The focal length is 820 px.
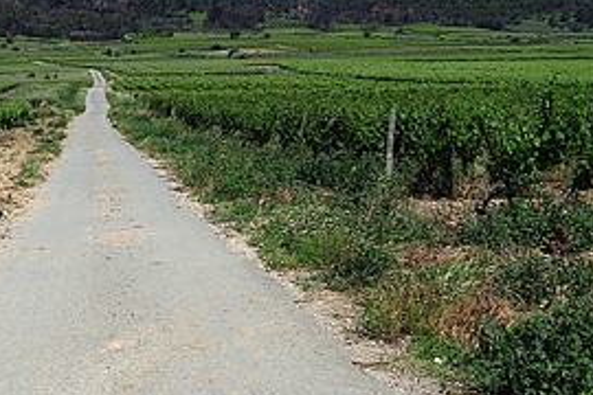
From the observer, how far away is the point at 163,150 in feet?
114

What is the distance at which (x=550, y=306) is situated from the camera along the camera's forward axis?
9900mm

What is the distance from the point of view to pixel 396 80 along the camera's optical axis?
63017mm

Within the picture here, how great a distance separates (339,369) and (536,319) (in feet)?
6.04

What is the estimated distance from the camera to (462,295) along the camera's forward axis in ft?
32.5

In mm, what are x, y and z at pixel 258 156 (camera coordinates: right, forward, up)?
(-1207, 25049, 1238)

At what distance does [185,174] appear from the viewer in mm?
25568

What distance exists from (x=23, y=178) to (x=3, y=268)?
1311 cm

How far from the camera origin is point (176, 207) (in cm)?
1928

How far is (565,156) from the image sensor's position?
18.3 m

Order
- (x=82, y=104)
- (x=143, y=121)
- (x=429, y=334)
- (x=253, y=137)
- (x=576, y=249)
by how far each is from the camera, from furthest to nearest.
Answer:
(x=82, y=104) → (x=143, y=121) → (x=253, y=137) → (x=576, y=249) → (x=429, y=334)

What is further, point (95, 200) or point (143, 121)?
point (143, 121)

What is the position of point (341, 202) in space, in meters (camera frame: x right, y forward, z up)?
(0.82, 16.63, -0.08)

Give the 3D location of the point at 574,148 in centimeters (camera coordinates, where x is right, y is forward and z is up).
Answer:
(542, 1758, 106)

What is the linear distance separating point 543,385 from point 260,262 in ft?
20.7

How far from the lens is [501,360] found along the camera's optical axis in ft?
25.4

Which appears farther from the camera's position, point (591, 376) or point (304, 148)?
point (304, 148)

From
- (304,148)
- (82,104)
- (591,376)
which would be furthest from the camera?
(82,104)

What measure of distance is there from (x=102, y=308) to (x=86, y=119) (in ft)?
170

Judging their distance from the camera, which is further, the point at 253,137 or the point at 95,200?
the point at 253,137

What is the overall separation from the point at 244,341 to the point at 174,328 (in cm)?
90

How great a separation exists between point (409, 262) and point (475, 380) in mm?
4749

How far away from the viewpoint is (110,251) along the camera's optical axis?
13.7 meters
